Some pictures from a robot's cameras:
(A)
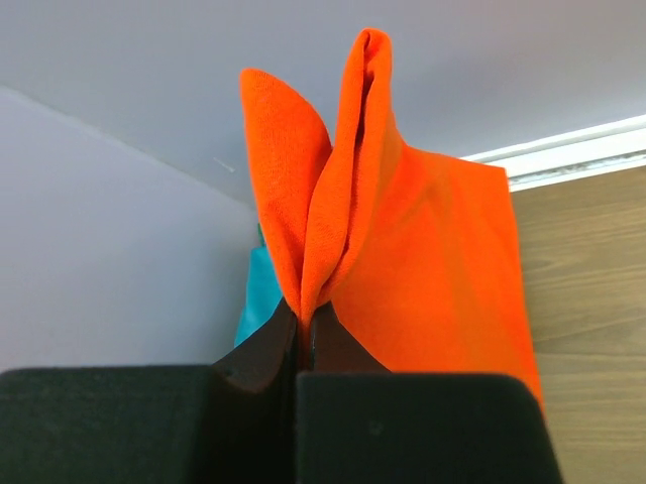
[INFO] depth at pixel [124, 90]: 28.8 centimeters
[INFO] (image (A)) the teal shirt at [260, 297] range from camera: 37.3 centimeters
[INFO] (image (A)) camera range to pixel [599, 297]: 32.7 centimeters
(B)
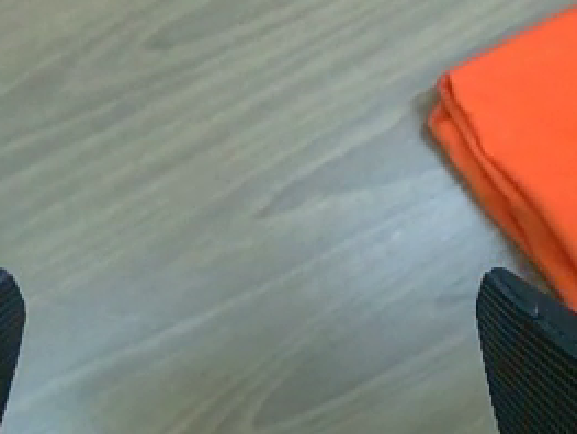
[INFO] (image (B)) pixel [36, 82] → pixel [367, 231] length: 16.2 centimeters
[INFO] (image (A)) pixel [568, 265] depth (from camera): 34.1 centimeters
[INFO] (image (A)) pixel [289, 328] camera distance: 10.1 centimeters
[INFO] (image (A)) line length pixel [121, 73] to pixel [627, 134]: 41.6 centimeters
